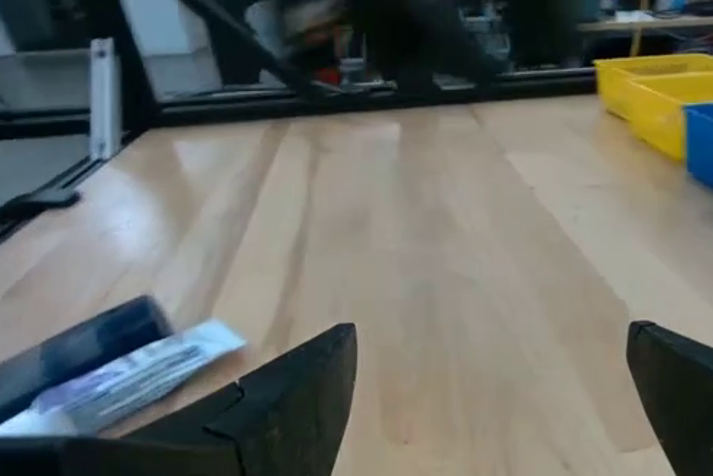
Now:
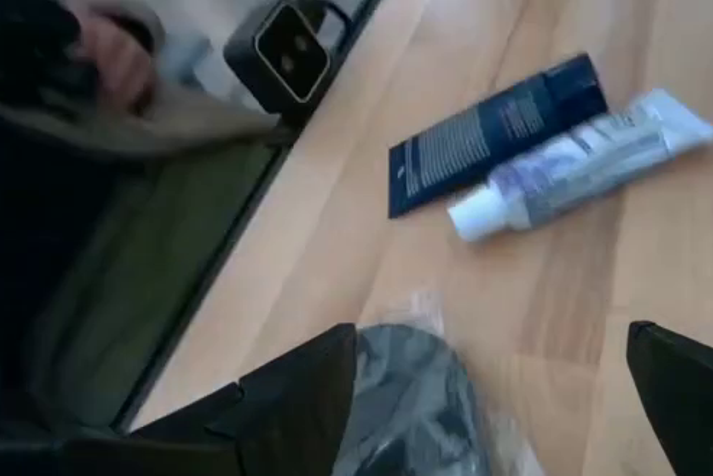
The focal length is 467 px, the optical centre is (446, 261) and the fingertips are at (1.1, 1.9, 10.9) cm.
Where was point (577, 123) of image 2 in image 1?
[133, 348]
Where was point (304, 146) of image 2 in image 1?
out of view
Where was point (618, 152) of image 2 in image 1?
[162, 363]
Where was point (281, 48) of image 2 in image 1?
out of view
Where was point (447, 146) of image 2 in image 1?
[4, 381]
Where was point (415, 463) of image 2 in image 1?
out of view
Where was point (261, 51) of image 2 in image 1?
out of view
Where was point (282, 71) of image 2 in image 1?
out of view
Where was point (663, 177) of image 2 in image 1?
[209, 374]
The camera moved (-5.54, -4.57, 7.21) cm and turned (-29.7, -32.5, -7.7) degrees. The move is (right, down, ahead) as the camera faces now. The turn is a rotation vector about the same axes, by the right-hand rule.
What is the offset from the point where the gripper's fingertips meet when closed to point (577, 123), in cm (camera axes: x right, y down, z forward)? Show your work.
In image 1: (133, 348)
Lens distortion: small
Without the rotation = (133, 348) rotated by (29.7, 32.5, 7.7) degrees = (440, 78)
Disparity in x = 440 - 577 = -137 px
Pixels from centre = 440 - 446 = -6 px
Depth = (focal length * move right - pixels from centre * move ahead) / disparity = (467 * (-5.54) - (-6) * 7.21) / (-137) = (-2587.18 - (-43.26)) / (-137) = -2543.92 / (-137) = 18.6 cm
Right of the camera = (x - centre x) * depth / focal length = (577 - 446) * 18.6 / 467 = 5.2 cm
Down from the camera = (y - centre y) * depth / focal length = (123 - 261) * 18.6 / 467 = -5.5 cm
From the fingertips = (right, down, depth) - fingertips = (5.2, -5.5, 18.6) - (1.1, 1.9, 10.9) = (4.1, -7.4, 7.7) cm
Between the fingers? no
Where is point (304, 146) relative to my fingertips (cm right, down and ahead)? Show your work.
In image 1: out of view, so can't triangulate
Depth: about 27.0 cm
Right of the camera = (x - centre x) * depth / focal length = (304 - 446) * 27.0 / 467 = -8.2 cm
Down from the camera = (y - centre y) * depth / focal length = (146 - 261) * 27.0 / 467 = -6.6 cm
From the fingertips = (right, down, depth) - fingertips = (-8.2, -6.6, 27.0) - (1.1, 1.9, 10.9) = (-9.3, -8.5, 16.1) cm
Between the fingers? no
